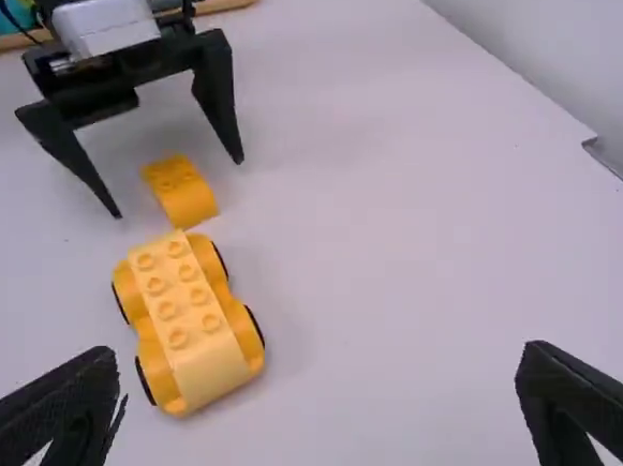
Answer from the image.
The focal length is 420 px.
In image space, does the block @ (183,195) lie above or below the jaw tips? In the camera image, the block @ (183,195) is above the jaw tips.
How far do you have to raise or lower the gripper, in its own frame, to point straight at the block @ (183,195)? Go 3.7 cm down.
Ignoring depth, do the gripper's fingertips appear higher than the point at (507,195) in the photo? No.
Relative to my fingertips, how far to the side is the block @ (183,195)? For the block @ (183,195): 9.0 cm left.
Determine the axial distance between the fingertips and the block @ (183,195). Looks like 18.4 cm.
